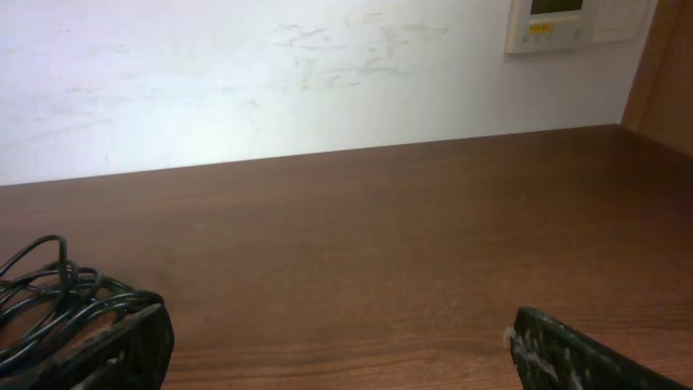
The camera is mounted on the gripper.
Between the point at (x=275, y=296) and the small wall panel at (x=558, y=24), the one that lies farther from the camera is the small wall panel at (x=558, y=24).
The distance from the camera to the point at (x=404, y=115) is 0.61 m.
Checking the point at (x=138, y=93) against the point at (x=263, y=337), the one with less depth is the point at (x=263, y=337).
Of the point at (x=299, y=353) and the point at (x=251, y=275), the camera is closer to the point at (x=299, y=353).
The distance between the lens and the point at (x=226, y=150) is 0.61 m.
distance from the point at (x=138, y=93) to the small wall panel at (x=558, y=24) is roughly 0.67 m
